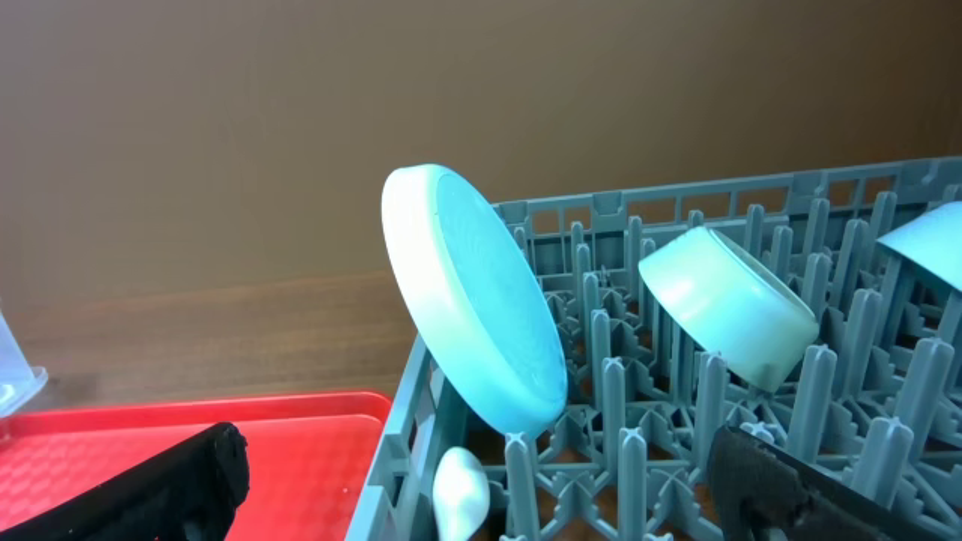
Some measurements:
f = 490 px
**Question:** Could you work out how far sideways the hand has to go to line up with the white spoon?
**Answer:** Should be 0.9 centimeters to the left.

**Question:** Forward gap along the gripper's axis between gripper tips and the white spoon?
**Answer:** Around 10.9 centimeters to go.

